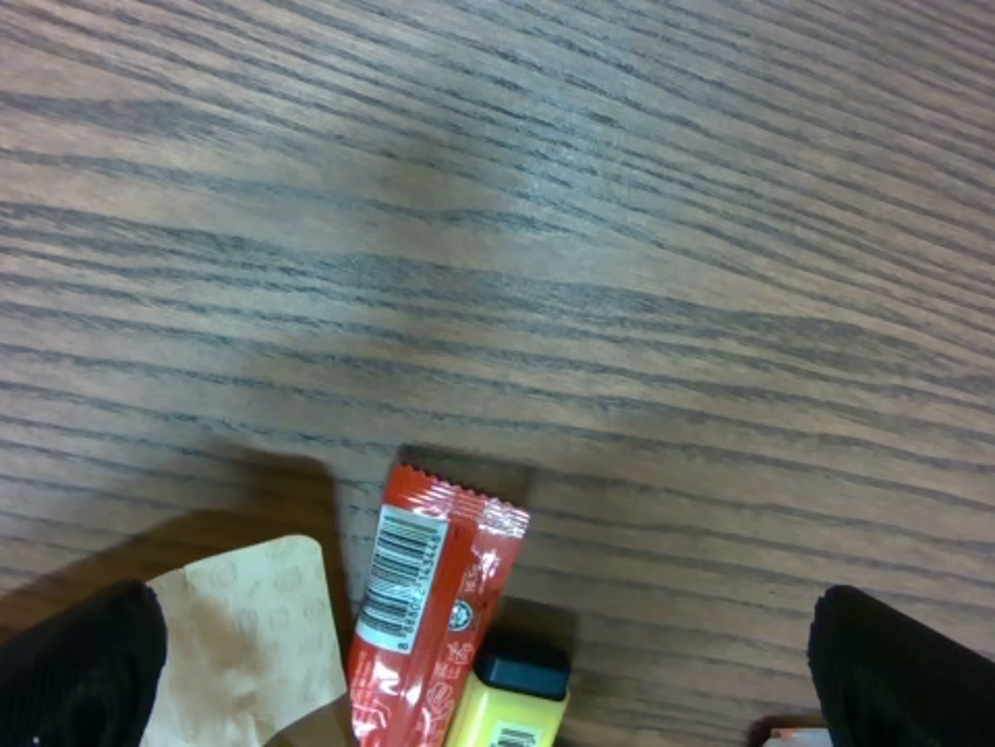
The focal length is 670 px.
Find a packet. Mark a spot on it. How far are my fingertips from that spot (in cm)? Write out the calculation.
Where the fingertips would meet: at (489, 618), depth ≈ 9.5 cm
Packet: at (448, 530), depth ≈ 15.3 cm
Forward = object depth − fingertip depth = 15.3 − 9.5 = 5.8 cm
Right of the fingertips ≈ -0.9 cm
Down from the fingertips ≈ 0.1 cm
Distance = √(forward² + right² + down²) = √(5.8² + (-0.9)² + 0.1²) = 5.9 cm
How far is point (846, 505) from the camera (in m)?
0.169
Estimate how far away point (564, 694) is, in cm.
16.0
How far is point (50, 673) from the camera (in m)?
0.072
